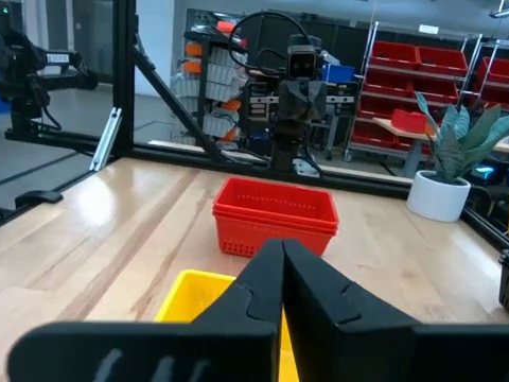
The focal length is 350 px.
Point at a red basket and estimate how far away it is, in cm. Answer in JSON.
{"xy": [443, 62], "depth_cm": 378.9}
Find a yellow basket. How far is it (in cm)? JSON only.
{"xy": [198, 287], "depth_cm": 26.6}
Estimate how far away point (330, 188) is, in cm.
73.9
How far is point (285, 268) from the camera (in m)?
0.09
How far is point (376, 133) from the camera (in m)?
4.06
